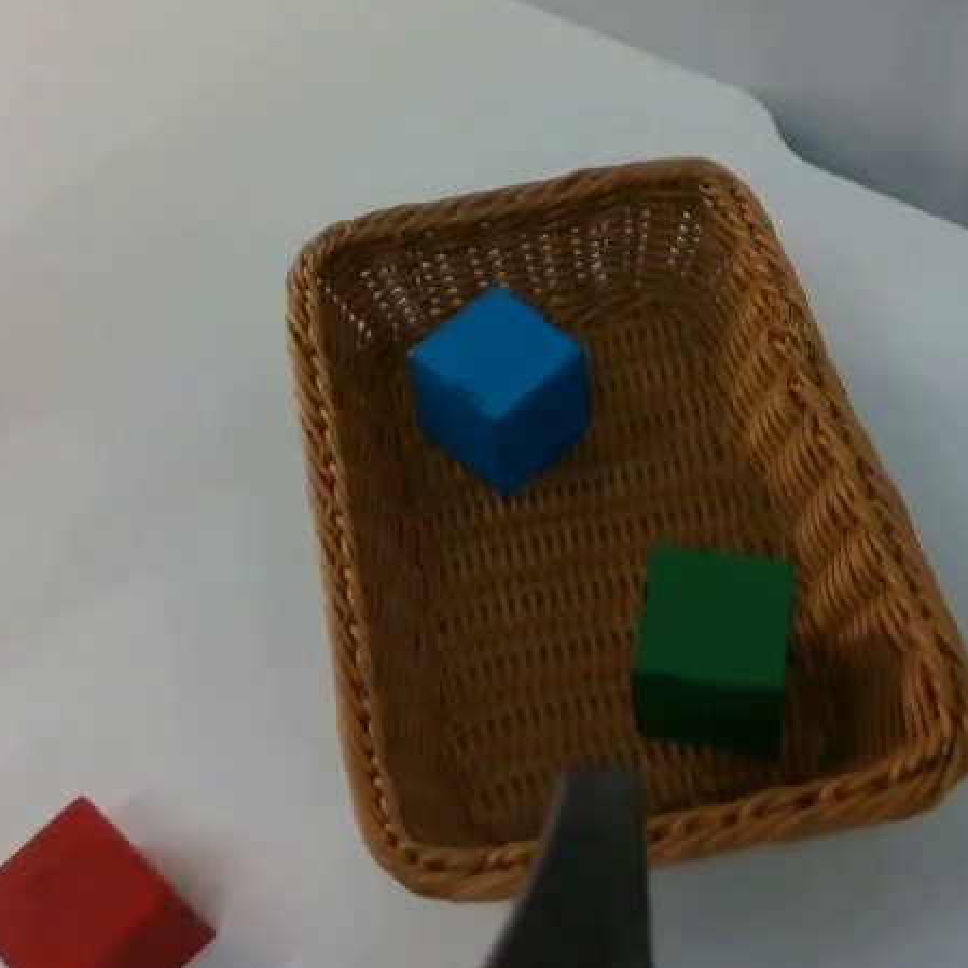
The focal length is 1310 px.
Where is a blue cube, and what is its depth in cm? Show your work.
Location: (501, 397)
Edge pixels: (446, 323), (556, 455)
Size in the image = √((556 - 446)² + (455 - 323)²) = 172 px
True size ≈ 6.9 cm
Distance = focal length × true size / size in the image = 1310 × 6.9 / 172 = 52.6 cm
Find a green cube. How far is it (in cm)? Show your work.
Location: (716, 611)
Edge pixels: (700, 743), (725, 554)
Size in the image = √((725 - 700)² + (743 - 554)²) = 191 px
True size ≈ 6.5 cm
Distance = focal length × true size / size in the image = 1310 × 6.5 / 191 = 44.6 cm
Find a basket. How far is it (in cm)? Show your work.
Location: (481, 613)
Edge pixels: (324, 576), (880, 468)
Size in the image = √((880 - 324)² + (576 - 468)²) = 566 px
True size ≈ 19.5 cm
Distance = focal length × true size / size in the image = 1310 × 19.5 / 566 = 45.1 cm
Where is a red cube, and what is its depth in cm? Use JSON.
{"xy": [74, 908], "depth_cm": 40.7}
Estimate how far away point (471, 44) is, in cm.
70.8
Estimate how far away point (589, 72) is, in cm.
68.6
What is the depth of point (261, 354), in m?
0.59
